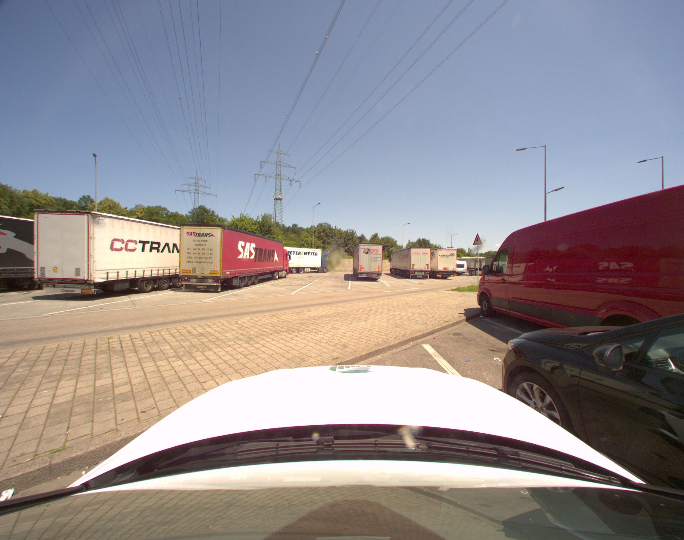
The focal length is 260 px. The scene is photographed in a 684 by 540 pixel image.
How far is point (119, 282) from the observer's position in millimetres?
12944

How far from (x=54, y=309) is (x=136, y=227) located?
18.1 ft

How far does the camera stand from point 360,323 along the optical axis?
6612 mm

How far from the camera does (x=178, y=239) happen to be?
14724mm

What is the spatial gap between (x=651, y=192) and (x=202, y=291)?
728 inches

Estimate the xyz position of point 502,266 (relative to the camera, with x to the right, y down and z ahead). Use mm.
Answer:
(4574, -49, 7511)

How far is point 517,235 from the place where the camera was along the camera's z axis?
21.4 feet

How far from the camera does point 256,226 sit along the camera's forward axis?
43.6 meters

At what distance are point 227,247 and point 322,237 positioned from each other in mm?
40558

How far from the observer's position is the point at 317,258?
43.5 m

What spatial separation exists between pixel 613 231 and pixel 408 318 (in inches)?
176

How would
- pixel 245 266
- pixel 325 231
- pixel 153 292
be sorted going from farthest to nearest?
pixel 325 231 → pixel 245 266 → pixel 153 292

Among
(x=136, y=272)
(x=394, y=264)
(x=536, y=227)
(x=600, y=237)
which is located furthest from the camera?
(x=394, y=264)

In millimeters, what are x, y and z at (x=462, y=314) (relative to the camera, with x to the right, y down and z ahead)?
(3568, 1400, 7878)

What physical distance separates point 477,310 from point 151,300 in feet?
46.3

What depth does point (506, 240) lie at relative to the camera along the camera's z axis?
7.04 metres

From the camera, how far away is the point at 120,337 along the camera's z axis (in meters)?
5.05

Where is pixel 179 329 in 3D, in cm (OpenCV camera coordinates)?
(-377, 136, 575)

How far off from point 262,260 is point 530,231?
19674 mm

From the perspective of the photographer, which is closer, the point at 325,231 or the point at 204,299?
the point at 204,299

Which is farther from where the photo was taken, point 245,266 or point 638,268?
point 245,266

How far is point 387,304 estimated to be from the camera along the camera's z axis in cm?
980
